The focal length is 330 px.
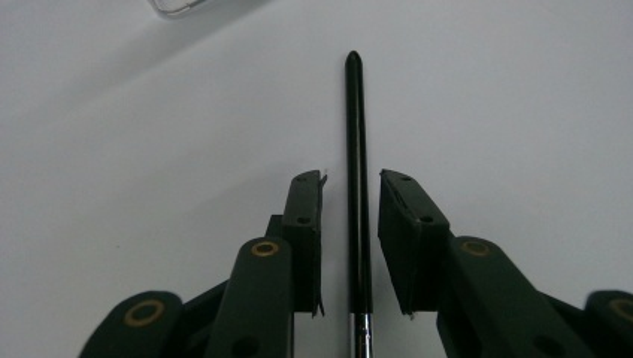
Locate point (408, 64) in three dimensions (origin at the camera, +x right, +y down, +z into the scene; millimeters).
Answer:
(40, -50, 141)

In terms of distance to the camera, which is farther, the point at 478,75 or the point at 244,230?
the point at 478,75

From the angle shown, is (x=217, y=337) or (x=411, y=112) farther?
(x=411, y=112)

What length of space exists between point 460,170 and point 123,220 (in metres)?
0.128

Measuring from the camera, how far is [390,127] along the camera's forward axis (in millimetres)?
131

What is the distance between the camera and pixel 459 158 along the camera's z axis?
12.8 centimetres

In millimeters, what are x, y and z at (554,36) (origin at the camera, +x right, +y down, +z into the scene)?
(110, -66, 148)

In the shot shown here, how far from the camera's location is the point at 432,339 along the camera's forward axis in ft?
0.351

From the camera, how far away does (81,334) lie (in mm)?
105

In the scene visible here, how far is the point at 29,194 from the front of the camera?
119mm

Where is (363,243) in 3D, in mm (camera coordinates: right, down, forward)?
(16, 23, 113)

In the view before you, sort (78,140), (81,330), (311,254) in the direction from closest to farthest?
(311,254)
(81,330)
(78,140)

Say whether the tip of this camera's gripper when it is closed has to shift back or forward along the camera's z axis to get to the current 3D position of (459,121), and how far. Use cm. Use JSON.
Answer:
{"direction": "forward", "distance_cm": 2.0}

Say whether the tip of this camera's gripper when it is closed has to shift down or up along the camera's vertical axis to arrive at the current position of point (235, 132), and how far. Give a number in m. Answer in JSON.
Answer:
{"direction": "up", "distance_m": 0.026}

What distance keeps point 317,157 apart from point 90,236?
3.41 inches

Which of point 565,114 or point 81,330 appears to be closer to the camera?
point 81,330

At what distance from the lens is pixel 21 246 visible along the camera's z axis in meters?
0.113

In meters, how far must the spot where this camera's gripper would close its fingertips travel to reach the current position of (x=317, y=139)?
0.029

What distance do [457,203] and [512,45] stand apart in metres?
0.082

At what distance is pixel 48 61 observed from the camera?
5.39 inches

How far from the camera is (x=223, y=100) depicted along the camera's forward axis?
13.3 cm

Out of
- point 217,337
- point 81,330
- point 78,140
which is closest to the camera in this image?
point 217,337

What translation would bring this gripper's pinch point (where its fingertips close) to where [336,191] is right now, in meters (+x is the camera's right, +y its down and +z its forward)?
(-0.002, -0.003, 0.009)

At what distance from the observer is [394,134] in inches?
5.13

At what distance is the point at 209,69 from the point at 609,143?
16.9 centimetres

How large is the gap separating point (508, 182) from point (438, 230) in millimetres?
73

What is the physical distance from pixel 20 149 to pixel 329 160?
0.119 meters
